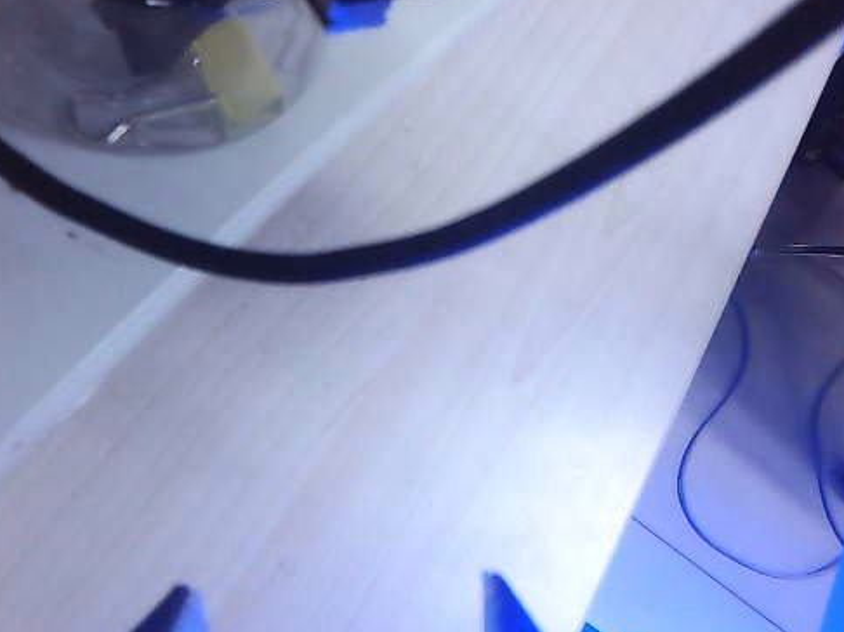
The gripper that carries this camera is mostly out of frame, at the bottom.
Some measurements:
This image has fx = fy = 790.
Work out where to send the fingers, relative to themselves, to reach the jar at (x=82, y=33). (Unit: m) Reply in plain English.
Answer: To touch the jar at (x=82, y=33), the robot must shift its gripper 0.066 metres to the left, 0.044 metres up and 0.114 metres forward.
